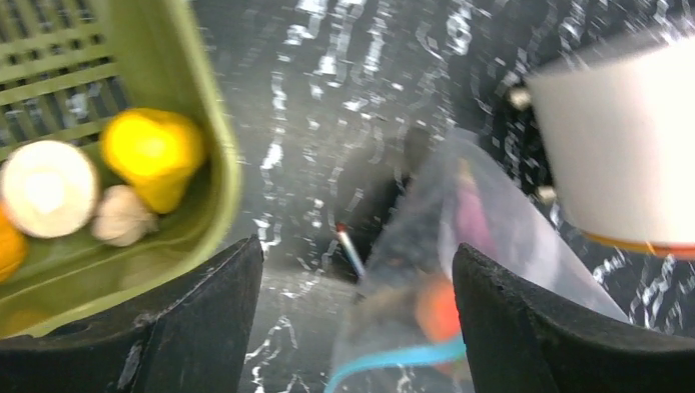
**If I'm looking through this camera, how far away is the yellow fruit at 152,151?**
32.1 cm

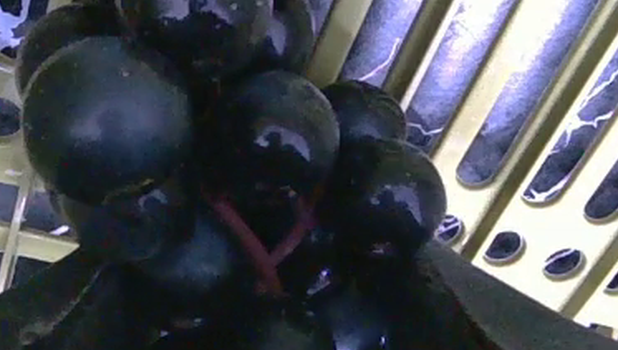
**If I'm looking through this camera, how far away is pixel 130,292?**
10.5 cm

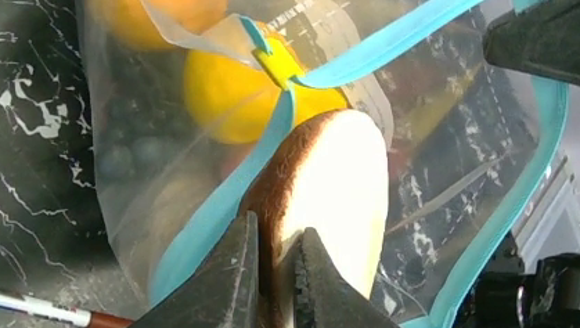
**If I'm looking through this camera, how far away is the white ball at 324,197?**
15.0 cm

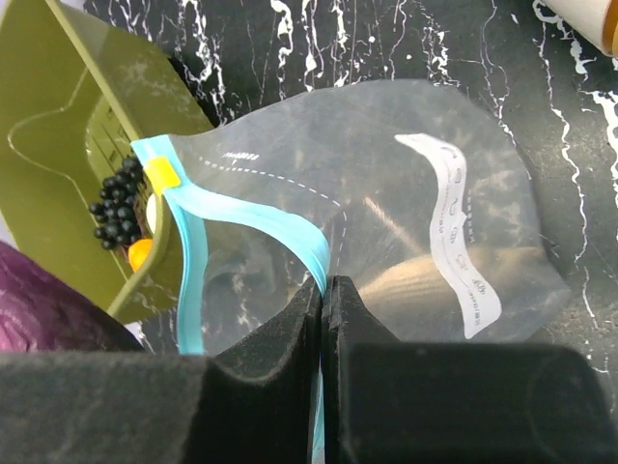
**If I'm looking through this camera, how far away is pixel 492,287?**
35.7 cm

